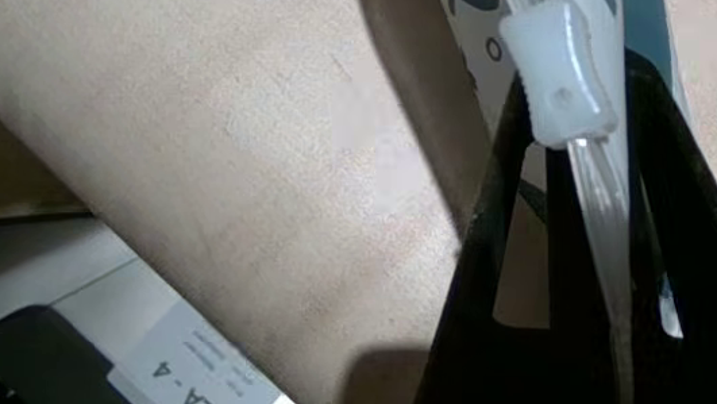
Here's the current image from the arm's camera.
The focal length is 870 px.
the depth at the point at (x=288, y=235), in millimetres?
170 millimetres
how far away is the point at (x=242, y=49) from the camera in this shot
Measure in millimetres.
175 millimetres
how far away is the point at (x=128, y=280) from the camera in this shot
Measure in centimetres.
69.6 centimetres
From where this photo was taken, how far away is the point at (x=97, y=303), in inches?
27.3 inches
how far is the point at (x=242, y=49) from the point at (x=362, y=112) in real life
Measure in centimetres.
2.7 centimetres
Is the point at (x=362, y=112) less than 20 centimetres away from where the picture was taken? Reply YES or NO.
YES
